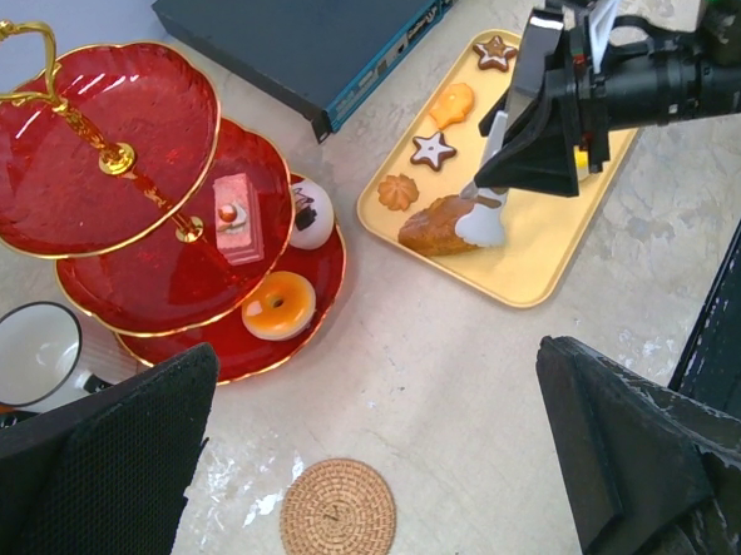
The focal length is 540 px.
Of right or left, which half of the picture contains the white mug @ [35, 376]?
Left
Suppose the planner mirrors the frame horizontally. Which side, left or right, holds the pink cake slice @ [238, 217]?
Right
If the photo were a map with north at the top, would the white mug @ [35, 376] be north of the pink cake slice @ [238, 217]?
No
If the image were flipped so that up becomes down, which side of the white mug @ [35, 376] would the pink cake slice @ [238, 217] be on, left or right?
Right
